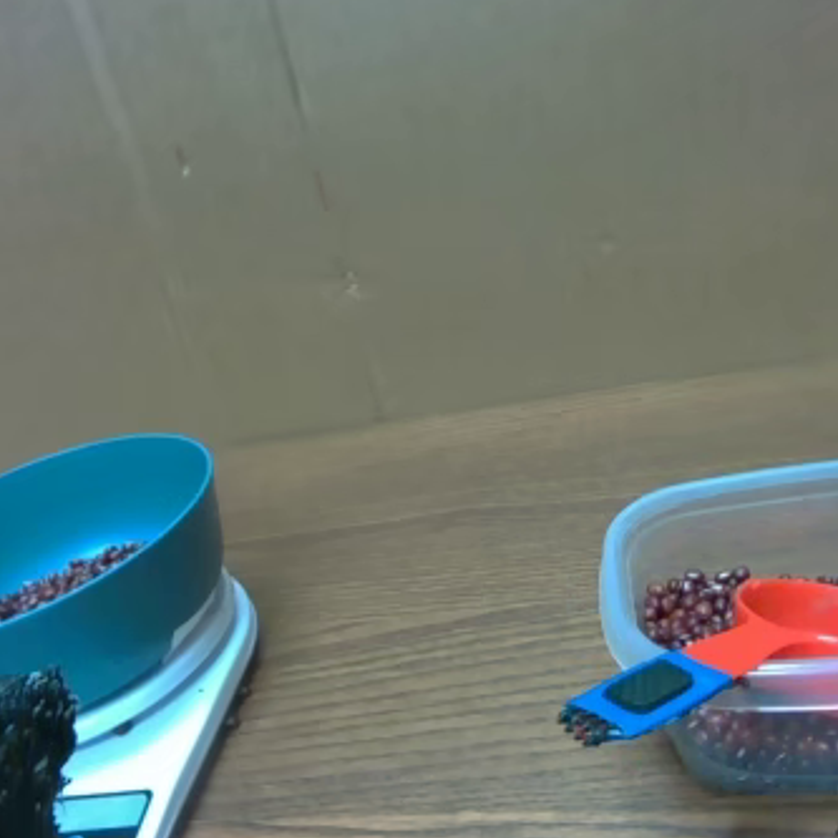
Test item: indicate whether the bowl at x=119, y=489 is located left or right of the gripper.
left
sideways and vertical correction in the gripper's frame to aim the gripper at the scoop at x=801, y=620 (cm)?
right by 11.3 cm, down by 10.9 cm
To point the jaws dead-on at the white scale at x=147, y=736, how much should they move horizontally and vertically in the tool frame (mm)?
left by 141 mm, down by 196 mm
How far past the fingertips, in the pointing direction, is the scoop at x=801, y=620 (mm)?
157 mm
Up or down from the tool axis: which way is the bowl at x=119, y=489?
down
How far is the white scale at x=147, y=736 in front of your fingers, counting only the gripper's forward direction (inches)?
7.4 in
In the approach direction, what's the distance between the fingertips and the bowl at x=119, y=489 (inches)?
12.4 in
